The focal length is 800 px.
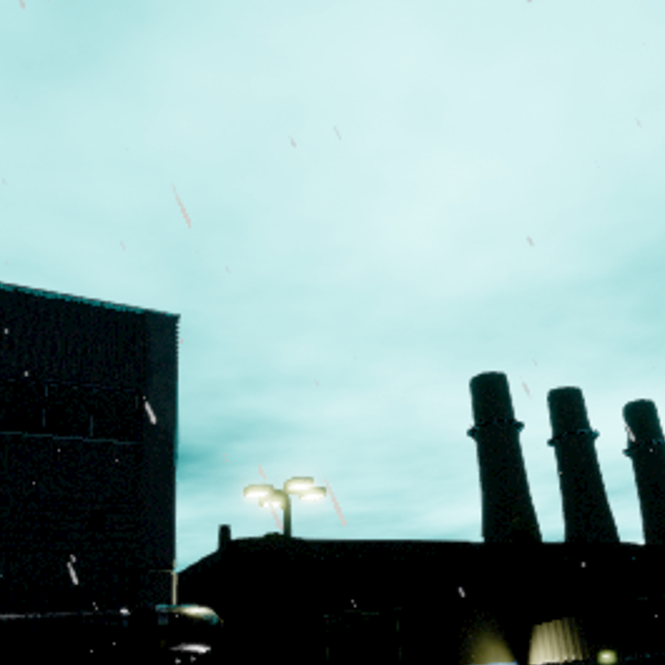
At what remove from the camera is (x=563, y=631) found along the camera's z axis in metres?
35.9

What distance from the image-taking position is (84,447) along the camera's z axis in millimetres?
22534

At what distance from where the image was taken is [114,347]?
2416 cm

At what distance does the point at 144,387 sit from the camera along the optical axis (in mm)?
23820

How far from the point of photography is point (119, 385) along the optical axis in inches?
935

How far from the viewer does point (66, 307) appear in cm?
2403

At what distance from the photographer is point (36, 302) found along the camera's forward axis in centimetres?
2370
